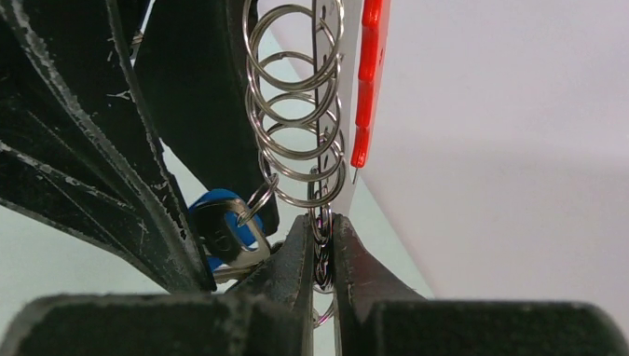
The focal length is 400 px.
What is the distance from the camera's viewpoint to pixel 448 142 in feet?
2.230

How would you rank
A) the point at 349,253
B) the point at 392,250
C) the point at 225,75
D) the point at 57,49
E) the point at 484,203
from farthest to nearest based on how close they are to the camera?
the point at 392,250, the point at 484,203, the point at 225,75, the point at 349,253, the point at 57,49

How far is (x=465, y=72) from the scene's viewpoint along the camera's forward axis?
64.4 cm

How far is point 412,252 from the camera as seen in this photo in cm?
75.6

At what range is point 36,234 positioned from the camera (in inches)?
14.94

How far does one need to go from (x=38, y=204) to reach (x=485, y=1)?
0.662m

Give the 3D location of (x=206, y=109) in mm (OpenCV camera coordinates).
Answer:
(-36, -23, 133)

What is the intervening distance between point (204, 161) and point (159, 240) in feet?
0.131

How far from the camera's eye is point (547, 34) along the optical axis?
0.565m

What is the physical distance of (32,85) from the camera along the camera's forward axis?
0.336ft

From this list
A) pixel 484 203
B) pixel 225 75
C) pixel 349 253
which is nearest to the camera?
pixel 349 253

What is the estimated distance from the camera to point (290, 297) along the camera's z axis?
0.247ft

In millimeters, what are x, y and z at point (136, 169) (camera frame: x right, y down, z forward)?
(-44, -2, 99)

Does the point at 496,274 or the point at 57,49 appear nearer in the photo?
the point at 57,49

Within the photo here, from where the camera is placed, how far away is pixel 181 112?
0.456 feet

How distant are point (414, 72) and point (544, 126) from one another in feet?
0.753

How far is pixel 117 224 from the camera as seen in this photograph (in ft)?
0.387

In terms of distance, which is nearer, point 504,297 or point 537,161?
point 537,161

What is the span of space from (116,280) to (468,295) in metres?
0.566

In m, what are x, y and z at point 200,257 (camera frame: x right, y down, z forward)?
(-0.034, 0.024, 0.122)

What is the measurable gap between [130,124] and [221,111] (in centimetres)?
3.9

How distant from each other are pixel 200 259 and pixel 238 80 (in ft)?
0.183

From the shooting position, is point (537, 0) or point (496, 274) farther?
point (496, 274)
